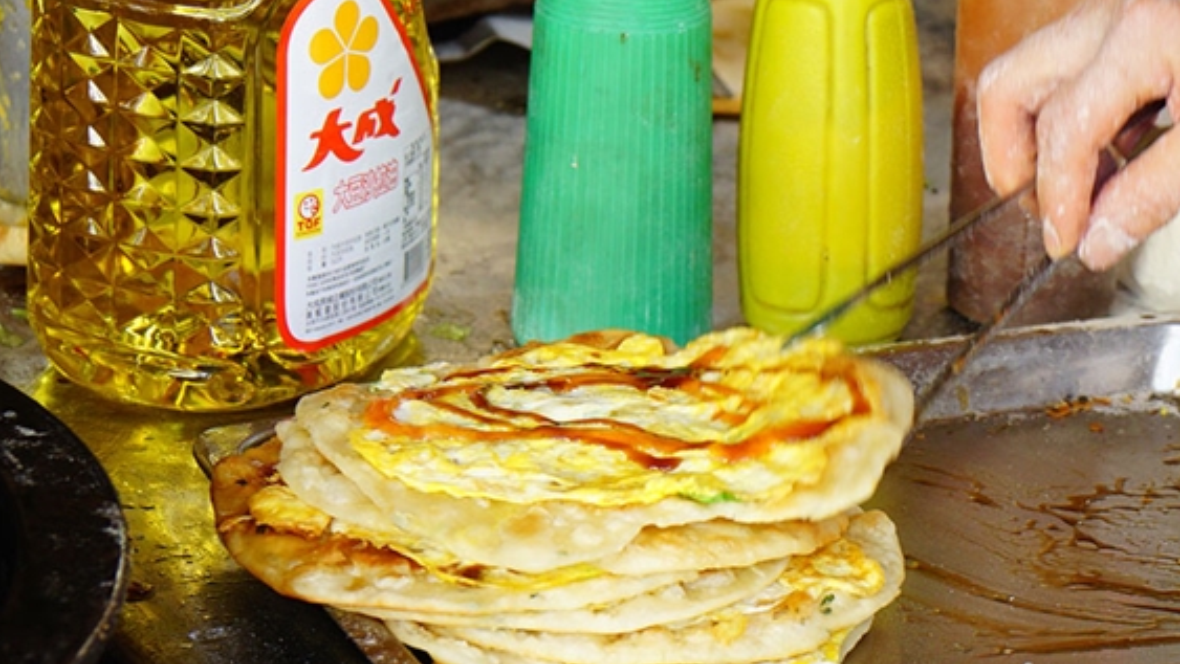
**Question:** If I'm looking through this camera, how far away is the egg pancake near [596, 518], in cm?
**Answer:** 112.1 cm

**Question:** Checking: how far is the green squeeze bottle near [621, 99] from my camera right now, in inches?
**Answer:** 51.6 in

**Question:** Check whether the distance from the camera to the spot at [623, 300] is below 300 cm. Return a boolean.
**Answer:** true

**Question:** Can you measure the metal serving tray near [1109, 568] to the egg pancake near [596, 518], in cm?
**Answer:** 22.4 cm

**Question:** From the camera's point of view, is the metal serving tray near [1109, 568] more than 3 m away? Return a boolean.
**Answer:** false

